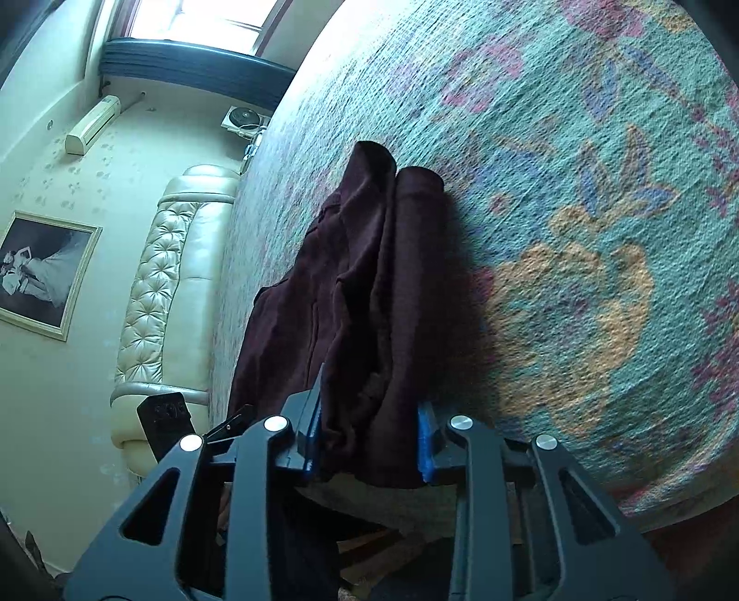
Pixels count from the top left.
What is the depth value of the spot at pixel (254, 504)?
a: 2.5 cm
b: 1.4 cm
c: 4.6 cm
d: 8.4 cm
c
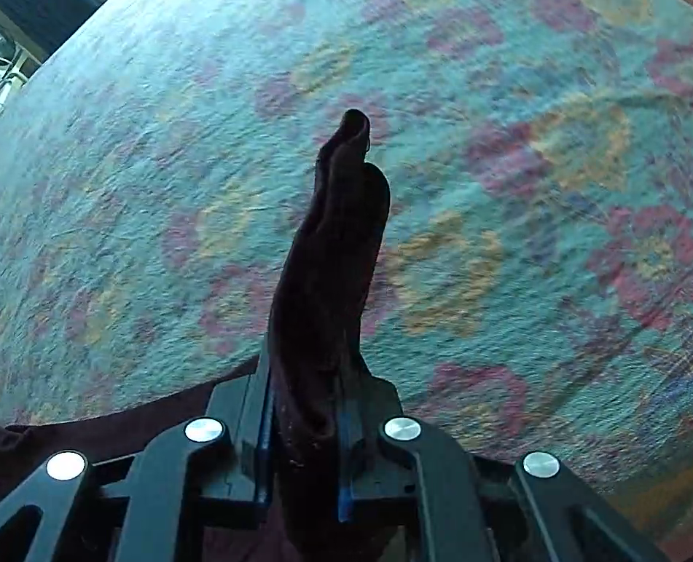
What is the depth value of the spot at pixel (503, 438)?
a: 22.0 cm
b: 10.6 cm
a
